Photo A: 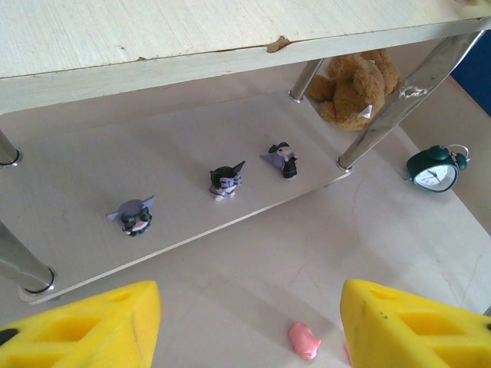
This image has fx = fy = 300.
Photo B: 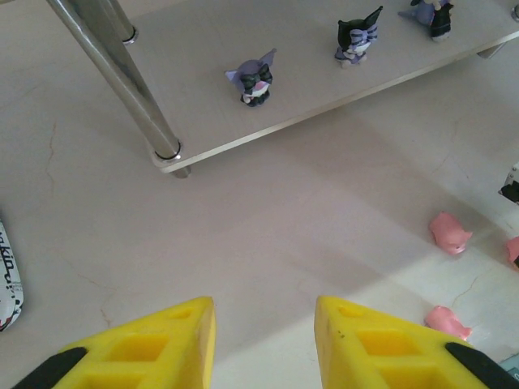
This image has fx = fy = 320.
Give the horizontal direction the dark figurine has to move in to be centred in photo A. Right.
